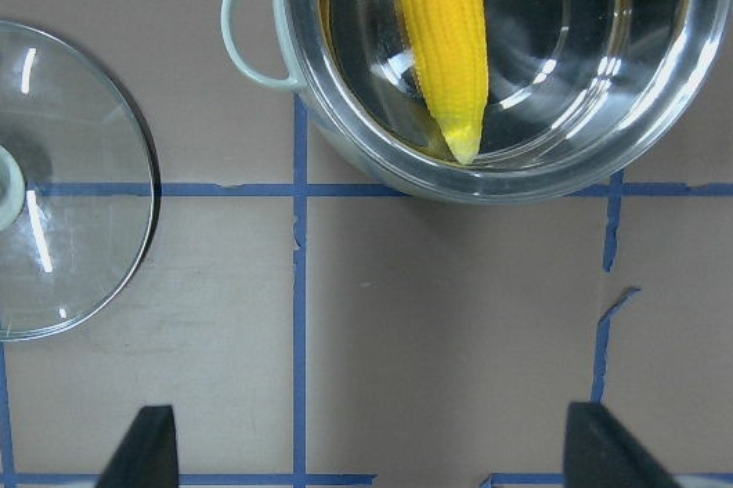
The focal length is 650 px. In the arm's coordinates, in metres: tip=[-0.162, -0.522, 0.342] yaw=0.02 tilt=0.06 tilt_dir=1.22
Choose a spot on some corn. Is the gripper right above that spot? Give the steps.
Corn: pixel (444, 32)
Going straight down, the gripper lands at: (337, 248)
Error right in the image ≈ 0.061 m
Error up in the image ≈ 0.139 m
Image right, in the arm's axes = (cos(yaw), sin(yaw)) = (cos(0.02), sin(0.02)) = (1.000, 0.020)
Image up, in the arm's axes = (-sin(yaw), cos(yaw)) = (-0.020, 1.000)
Move = error right * image right + error up * image up = 0.061 * (1.000, 0.020) + 0.139 * (-0.020, 1.000) = (0.058, 0.140) m
Goal = tip + move = (-0.162, -0.522) + (0.058, 0.140) = (-0.104, -0.382) m
Distance to move = sqrt(0.058^2 + 0.140^2) = 0.152 m
Lined up (within 0.02 m)? 0.152 >= 0.02, so no
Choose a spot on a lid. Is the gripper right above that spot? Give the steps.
Lid: pixel (8, 198)
Going straight down, the gripper lands at: (337, 248)
Error right in the image ≈ -0.232 m
Error up in the image ≈ 0.044 m
Image right, in the arm's axes = (cos(yaw), sin(yaw)) = (cos(0.02), sin(0.02)) = (1.000, 0.020)
Image up, in the arm's axes = (-sin(yaw), cos(yaw)) = (-0.020, 1.000)
Move = error right * image right + error up * image up = -0.232 * (1.000, 0.020) + 0.044 * (-0.020, 1.000) = (-0.233, 0.039) m
Goal = tip + move = (-0.162, -0.522) + (-0.233, 0.039) = (-0.395, -0.483) m
Distance to move = sqrt((-0.233)^2 + 0.039^2) = 0.236 m
Lined up (within 0.02 m)? 0.236 >= 0.02, so no
